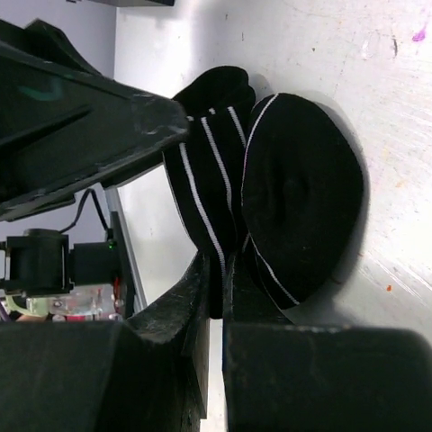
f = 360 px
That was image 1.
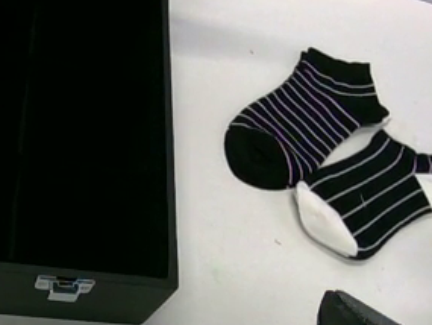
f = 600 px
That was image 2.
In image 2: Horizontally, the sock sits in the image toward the right.
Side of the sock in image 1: right.
